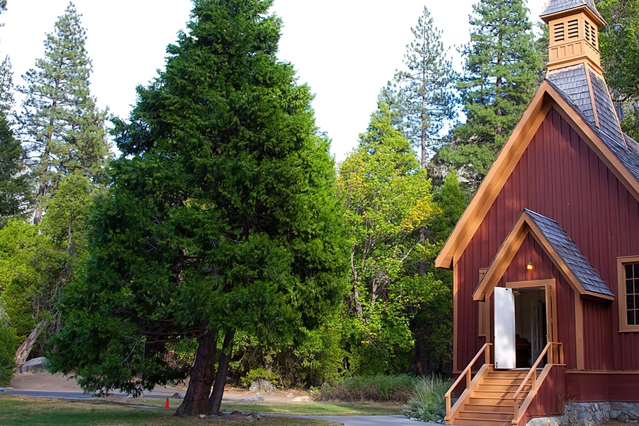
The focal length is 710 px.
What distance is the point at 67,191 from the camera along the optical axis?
35.6m

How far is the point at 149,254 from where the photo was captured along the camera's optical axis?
47.1ft

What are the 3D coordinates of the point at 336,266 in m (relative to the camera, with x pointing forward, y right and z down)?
(14.16, 0.35, 1.04)

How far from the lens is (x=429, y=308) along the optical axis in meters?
31.4

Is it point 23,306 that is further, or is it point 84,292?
point 23,306

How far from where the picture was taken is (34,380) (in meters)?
31.4

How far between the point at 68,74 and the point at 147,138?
36654 millimetres

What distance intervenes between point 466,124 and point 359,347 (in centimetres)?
1867

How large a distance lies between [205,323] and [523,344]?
8350 mm

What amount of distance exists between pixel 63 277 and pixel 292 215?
24.1m

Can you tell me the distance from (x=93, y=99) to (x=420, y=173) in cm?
2628

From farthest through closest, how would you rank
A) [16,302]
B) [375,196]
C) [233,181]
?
[16,302], [375,196], [233,181]

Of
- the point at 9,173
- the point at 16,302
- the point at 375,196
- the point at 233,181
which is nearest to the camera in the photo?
the point at 233,181

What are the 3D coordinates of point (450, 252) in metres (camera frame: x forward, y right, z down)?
(19.03, 3.53, 1.07)

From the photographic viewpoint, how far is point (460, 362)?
60.0ft

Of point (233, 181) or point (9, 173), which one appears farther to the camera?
point (9, 173)

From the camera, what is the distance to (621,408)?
15.6 m

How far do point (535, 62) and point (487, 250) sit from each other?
86.8 feet

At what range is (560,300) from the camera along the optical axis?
15.6 meters

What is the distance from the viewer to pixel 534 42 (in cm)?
4432

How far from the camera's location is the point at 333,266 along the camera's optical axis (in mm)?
14152

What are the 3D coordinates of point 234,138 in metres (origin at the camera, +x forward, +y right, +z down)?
(14.01, -1.60, -1.46)
